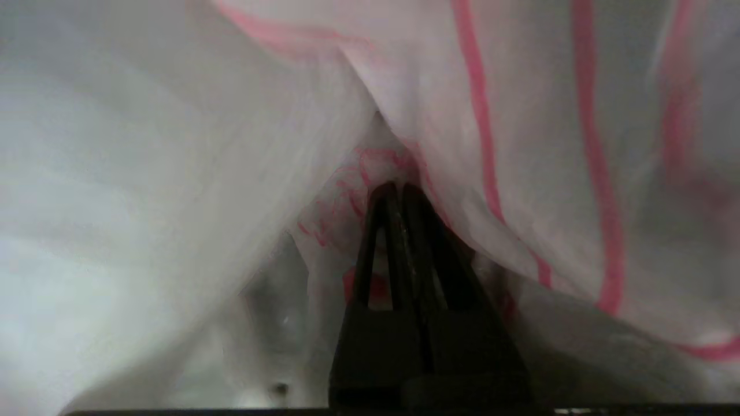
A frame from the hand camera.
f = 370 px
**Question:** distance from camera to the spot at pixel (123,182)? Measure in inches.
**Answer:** 8.2 in

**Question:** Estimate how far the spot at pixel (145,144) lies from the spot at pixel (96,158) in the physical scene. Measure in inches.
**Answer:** 1.2 in

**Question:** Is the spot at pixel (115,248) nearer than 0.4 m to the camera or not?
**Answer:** yes

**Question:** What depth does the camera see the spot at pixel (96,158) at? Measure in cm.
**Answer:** 20.3 cm

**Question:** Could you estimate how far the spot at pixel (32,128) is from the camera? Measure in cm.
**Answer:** 19.2 cm

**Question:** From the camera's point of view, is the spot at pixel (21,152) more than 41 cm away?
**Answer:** no

